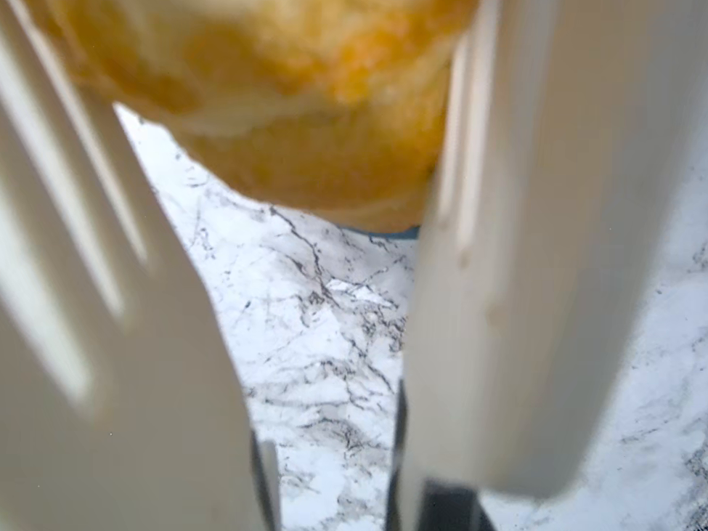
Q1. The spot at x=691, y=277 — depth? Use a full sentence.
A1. The spot at x=691, y=277 lies at roughly 16.9 cm from the camera.

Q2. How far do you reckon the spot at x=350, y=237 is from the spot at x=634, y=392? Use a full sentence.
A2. distance from the spot at x=350, y=237 to the spot at x=634, y=392 is roughly 15.8 cm

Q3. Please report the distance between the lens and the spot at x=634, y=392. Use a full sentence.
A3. The distance between the lens and the spot at x=634, y=392 is 21.6 cm.

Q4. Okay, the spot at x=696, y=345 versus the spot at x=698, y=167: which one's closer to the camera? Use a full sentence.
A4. In the depth comparison of the spot at x=696, y=345 and the spot at x=698, y=167, the closer one is the spot at x=698, y=167.

